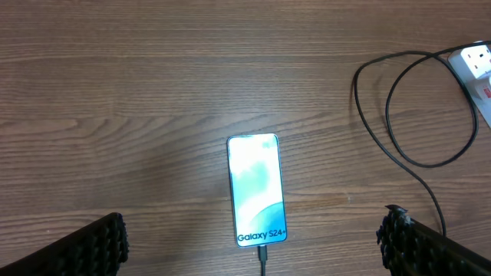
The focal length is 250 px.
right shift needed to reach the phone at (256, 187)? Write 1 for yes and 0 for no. 1
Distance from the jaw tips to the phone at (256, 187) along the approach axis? Approximately 8.8in.
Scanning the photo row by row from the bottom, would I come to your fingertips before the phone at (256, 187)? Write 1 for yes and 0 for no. 1.
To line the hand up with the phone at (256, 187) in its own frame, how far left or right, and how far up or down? Right: 0.6in and down: 5.9in.
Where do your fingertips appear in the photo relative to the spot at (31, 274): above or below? Above.
